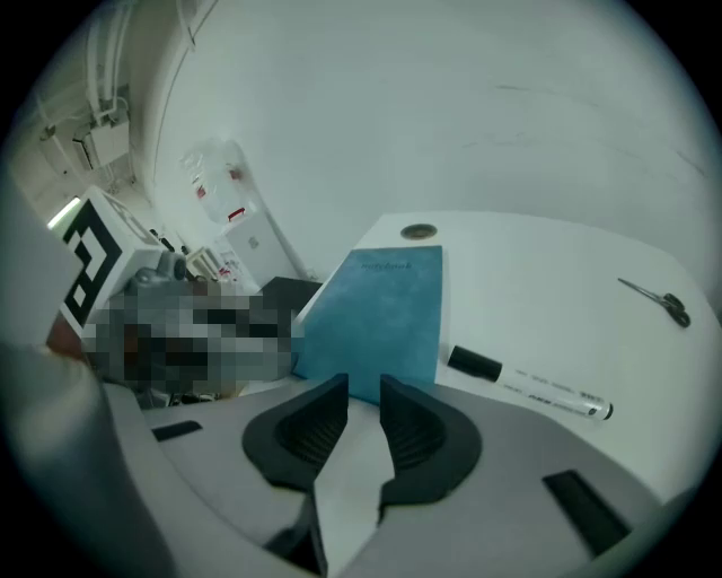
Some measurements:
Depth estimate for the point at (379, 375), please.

The point at (379, 375) lies at roughly 12.5 cm from the camera.

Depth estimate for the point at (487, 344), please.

The point at (487, 344) lies at roughly 12.5 cm from the camera.

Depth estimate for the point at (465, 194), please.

The point at (465, 194) lies at roughly 45.3 cm from the camera.

